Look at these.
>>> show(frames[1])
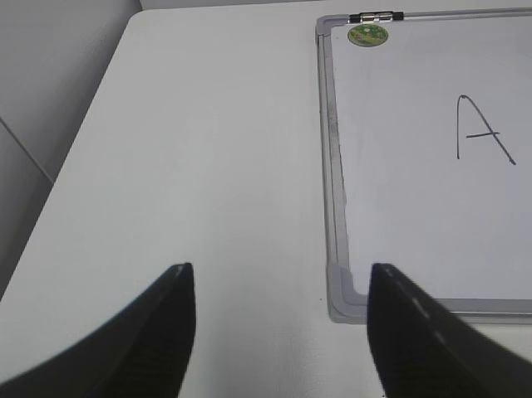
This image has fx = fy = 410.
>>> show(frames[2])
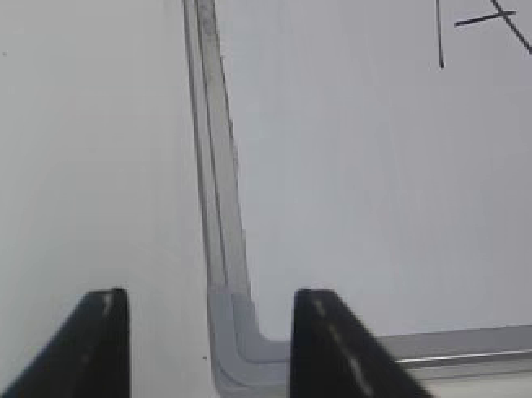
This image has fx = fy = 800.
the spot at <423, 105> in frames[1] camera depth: 476 millimeters
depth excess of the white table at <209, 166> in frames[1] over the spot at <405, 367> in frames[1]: 357 millimeters
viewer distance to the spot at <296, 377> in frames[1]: 309 millimeters
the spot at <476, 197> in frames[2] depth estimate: 397 millimeters
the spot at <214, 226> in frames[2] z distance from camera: 386 millimeters
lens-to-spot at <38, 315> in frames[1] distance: 357 millimeters
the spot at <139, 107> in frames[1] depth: 521 millimeters
